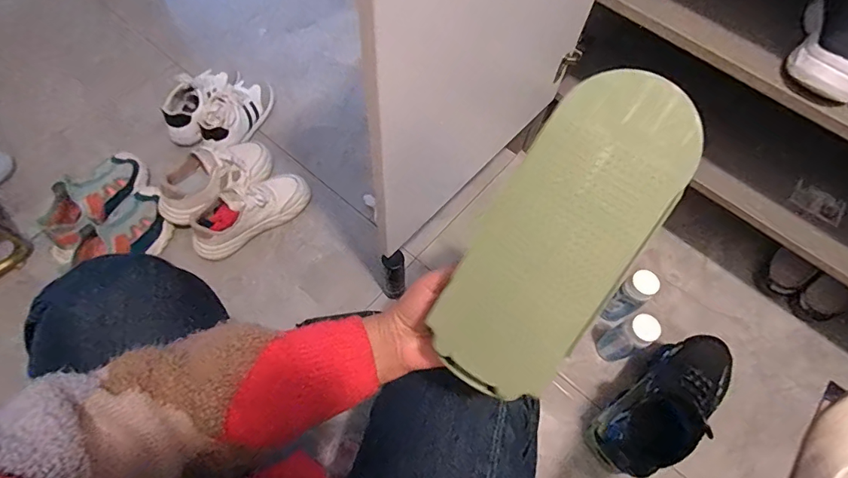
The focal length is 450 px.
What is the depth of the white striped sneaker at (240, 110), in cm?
98.8
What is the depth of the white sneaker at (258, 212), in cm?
88.3
